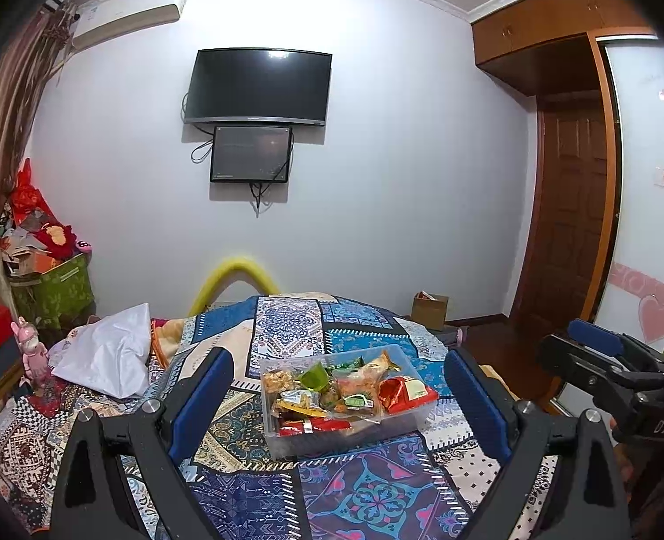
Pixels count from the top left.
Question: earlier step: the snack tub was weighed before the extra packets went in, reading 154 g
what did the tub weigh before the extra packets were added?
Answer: 154 g

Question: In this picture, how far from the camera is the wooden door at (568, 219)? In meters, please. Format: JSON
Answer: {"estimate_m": 1.36}

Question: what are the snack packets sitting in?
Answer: a clear plastic tub

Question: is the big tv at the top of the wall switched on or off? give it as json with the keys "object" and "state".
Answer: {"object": "tv", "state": "off"}

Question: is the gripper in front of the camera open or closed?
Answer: the gripper is open, with its jaws spread wide apart.

